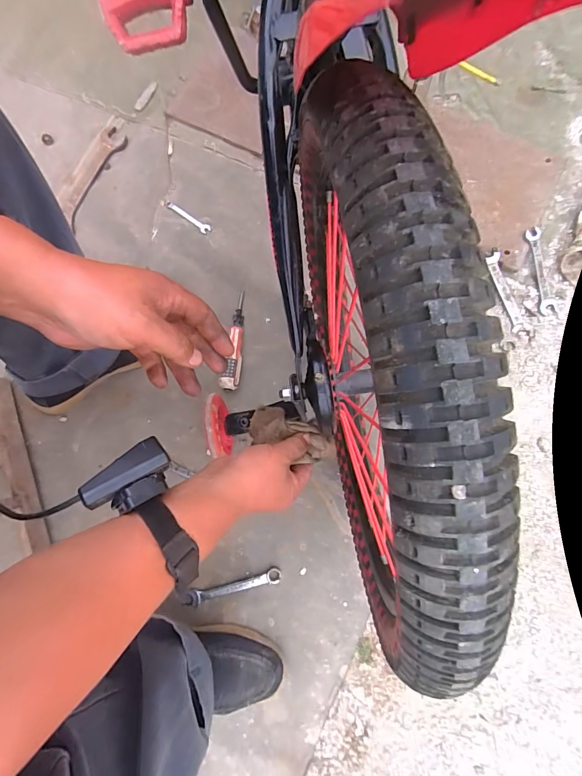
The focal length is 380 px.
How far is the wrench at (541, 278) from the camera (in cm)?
67.1
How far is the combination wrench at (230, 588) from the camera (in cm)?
58.4
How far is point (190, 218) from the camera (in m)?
0.721
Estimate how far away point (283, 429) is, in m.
0.415
